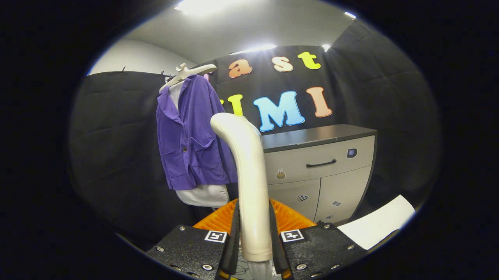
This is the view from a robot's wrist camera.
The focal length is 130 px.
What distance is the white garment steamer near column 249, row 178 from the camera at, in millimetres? roughly 125 mm
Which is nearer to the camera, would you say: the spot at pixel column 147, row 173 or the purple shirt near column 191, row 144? the purple shirt near column 191, row 144
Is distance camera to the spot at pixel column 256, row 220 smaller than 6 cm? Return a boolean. false
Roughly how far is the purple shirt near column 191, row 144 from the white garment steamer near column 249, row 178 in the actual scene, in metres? roughly 0.428 m
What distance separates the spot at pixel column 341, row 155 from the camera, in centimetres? roughly 36.9 cm
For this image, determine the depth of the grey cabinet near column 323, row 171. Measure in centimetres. roughly 39.5 cm
